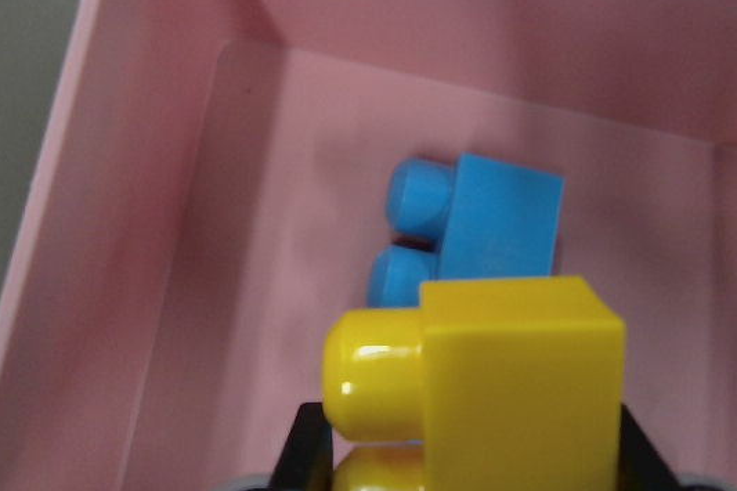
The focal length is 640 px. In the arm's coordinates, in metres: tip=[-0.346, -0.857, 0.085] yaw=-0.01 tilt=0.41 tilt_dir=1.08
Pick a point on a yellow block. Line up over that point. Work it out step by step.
Yellow block: at (477, 396)
Going straight down, the gripper lands at: (469, 427)
Gap right in the picture ≈ -0.009 m
Gap up in the picture ≈ 0.010 m
Picture right, in the arm's axes = (cos(yaw), sin(yaw)) = (cos(-0.01), sin(-0.01)) = (1.000, -0.010)
Picture up, in the arm's axes = (-sin(yaw), cos(yaw)) = (0.010, 1.000)
Move = gap right × picture right + gap up × picture up = -0.009 × (1.000, -0.010) + 0.010 × (0.010, 1.000) = (-0.009, 0.010) m
Target = tip + move = (-0.346, -0.857) + (-0.009, 0.010) = (-0.355, -0.847) m
Length of the move = √((-0.009)² + 0.010²) = 0.013 m
Lined up before moving (within 0.02 m)? 0.013 < 0.02, so yes
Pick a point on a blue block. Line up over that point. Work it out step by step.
Blue block: at (494, 221)
Going straight down, the gripper lands at: (469, 427)
Gap right in the picture ≈ 0.022 m
Gap up in the picture ≈ 0.063 m
Picture right, in the arm's axes = (cos(yaw), sin(yaw)) = (cos(-0.01), sin(-0.01)) = (1.000, -0.010)
Picture up, in the arm's axes = (-sin(yaw), cos(yaw)) = (0.010, 1.000)
Move = gap right × picture right + gap up × picture up = 0.022 × (1.000, -0.010) + 0.063 × (0.010, 1.000) = (0.023, 0.063) m
Target = tip + move = (-0.346, -0.857) + (0.023, 0.063) = (-0.323, -0.794) m
Length of the move = √(0.023² + 0.063²) = 0.067 m
Lined up before moving (within 0.02 m)? 0.067 ≥ 0.02, so no
